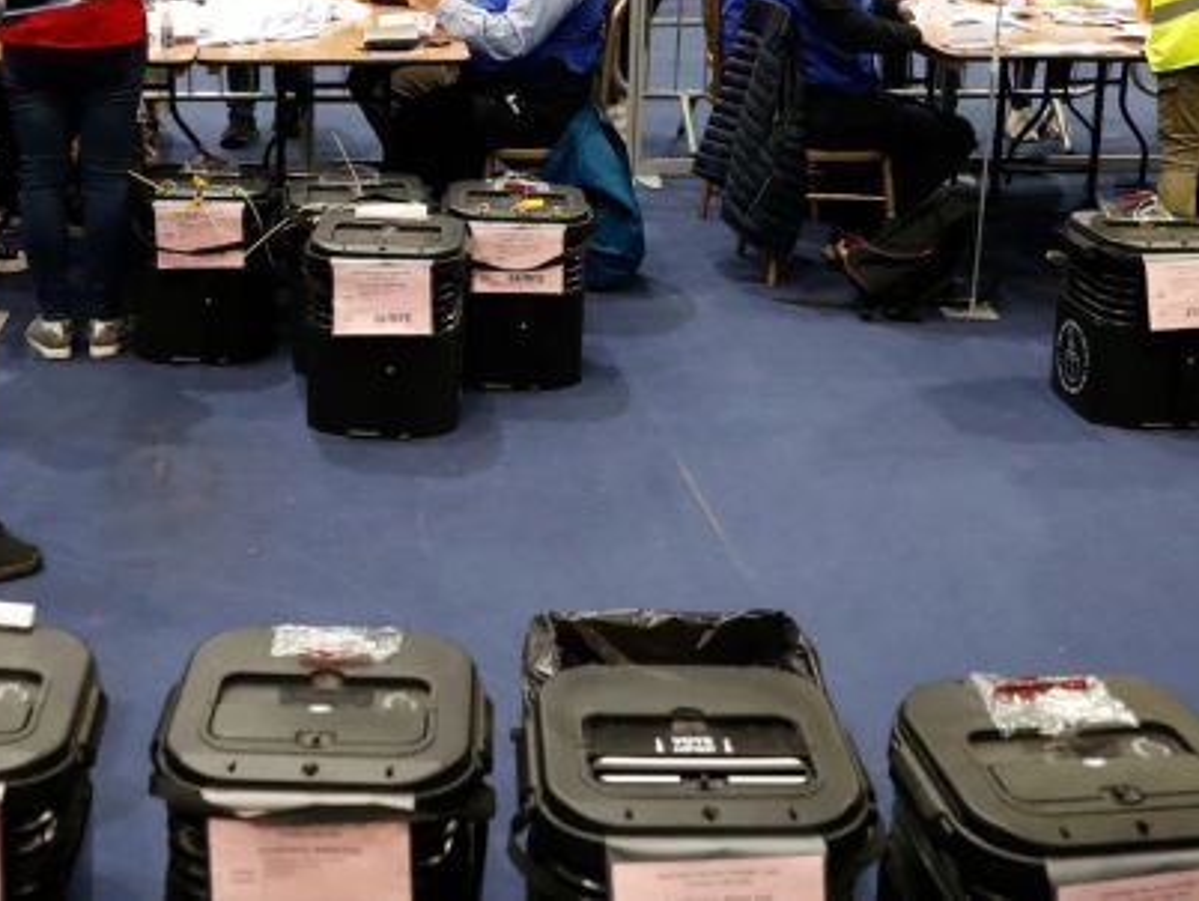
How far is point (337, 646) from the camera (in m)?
2.125
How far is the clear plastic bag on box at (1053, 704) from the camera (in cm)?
206.6
